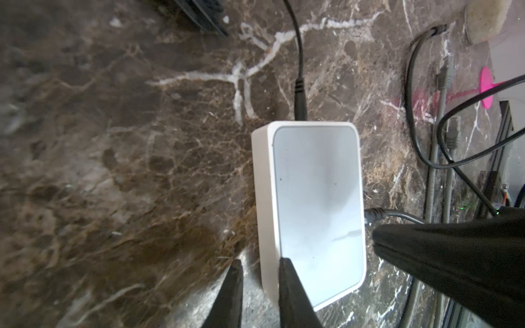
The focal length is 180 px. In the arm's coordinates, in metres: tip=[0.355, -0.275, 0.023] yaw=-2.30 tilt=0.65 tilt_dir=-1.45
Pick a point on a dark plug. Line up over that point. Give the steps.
Dark plug: at (374, 213)
Going straight down, the gripper lands at: (244, 255)
Offset right in the image ≈ 0.128 m
Offset up in the image ≈ 0.008 m
Image right, in the arm's axes = (cos(yaw), sin(yaw)) = (cos(-2.30), sin(-2.30)) = (-0.666, -0.746)
Image up, in the arm's axes = (-sin(yaw), cos(yaw)) = (0.746, -0.666)
Move = offset right × image right + offset up × image up = 0.128 × (-0.666, -0.746) + 0.008 × (0.746, -0.666) = (-0.079, -0.101) m
New position = tip + move = (0.355, -0.275) + (-0.079, -0.101) = (0.276, -0.376) m
Length of the move = √((-0.079)² + (-0.101)²) = 0.128 m
Lined up before the move (within 0.02 m)? 0.128 ≥ 0.02, so no
